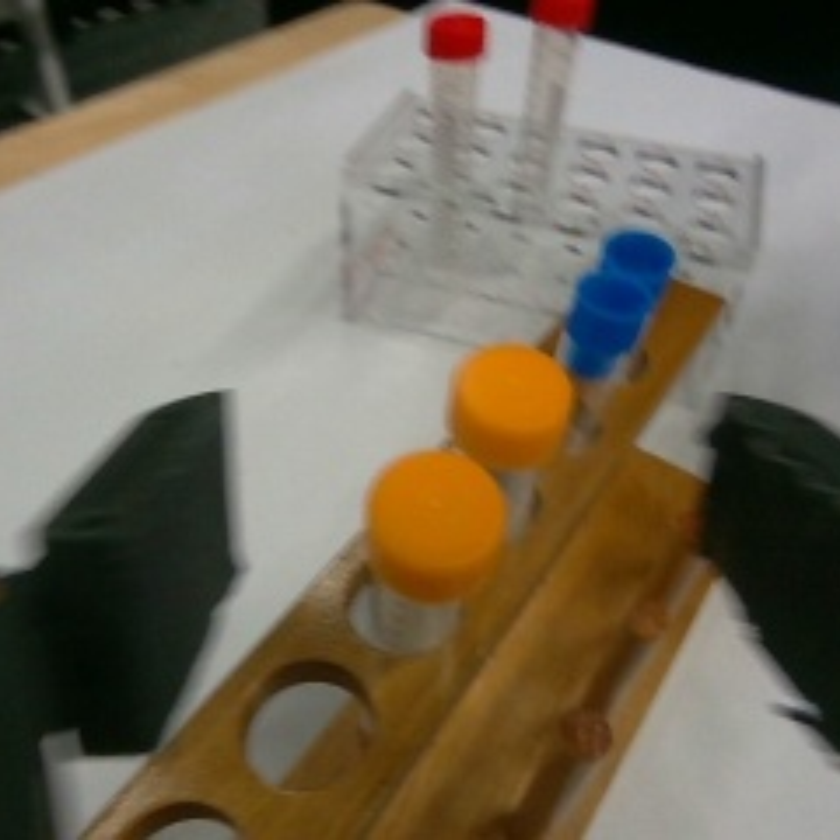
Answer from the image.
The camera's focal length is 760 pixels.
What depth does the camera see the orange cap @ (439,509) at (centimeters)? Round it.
11 cm
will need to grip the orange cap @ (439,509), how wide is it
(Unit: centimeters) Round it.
2 cm
